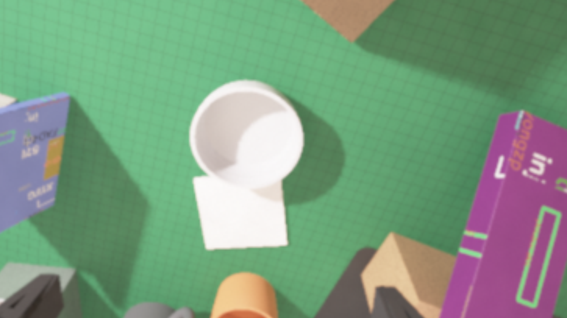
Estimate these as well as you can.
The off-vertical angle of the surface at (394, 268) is 0 degrees.
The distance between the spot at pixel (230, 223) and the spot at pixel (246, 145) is 78 mm.
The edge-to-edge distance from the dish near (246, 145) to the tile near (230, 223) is 7 mm.
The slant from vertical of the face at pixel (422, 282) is 0 degrees.
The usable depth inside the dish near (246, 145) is 28 mm.
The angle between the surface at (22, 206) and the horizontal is 69 degrees.
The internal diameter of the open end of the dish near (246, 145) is 77 mm.
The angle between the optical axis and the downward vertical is 28 degrees.
